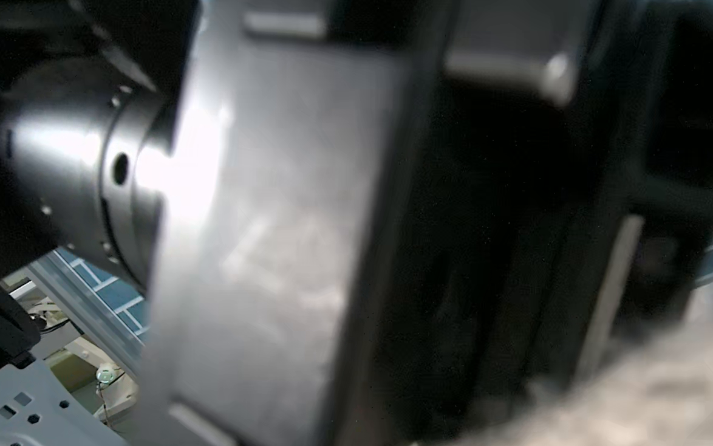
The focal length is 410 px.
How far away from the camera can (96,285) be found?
0.649 meters

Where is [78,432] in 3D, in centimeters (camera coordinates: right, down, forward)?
(-20.0, 14.5, 31.5)

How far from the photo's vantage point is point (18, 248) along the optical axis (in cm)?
12.4

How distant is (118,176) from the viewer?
0.281ft

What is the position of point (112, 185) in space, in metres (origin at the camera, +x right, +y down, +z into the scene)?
(-0.043, -0.005, 0.085)

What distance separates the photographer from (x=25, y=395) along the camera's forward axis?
30.6 cm

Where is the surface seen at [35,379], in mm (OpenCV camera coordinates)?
(-221, 106, 313)

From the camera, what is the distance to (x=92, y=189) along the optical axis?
0.291ft

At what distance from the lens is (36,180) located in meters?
0.104

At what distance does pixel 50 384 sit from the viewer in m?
0.318

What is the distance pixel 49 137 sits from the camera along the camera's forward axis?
0.098 m

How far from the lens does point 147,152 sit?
80 mm
